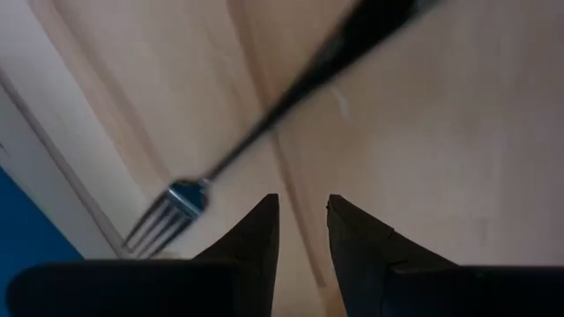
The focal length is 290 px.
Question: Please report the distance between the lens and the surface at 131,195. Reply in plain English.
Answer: 175 mm from the camera.

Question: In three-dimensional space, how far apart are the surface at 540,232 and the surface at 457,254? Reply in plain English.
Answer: Roughly 35 mm in a straight line.

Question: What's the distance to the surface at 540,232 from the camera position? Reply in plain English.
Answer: Estimated at 125 mm.

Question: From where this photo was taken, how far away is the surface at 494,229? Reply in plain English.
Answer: Approximately 130 mm.

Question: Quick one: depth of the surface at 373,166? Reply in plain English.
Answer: Around 128 mm.

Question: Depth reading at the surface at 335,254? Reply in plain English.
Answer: The camera is 95 mm from the surface at 335,254.

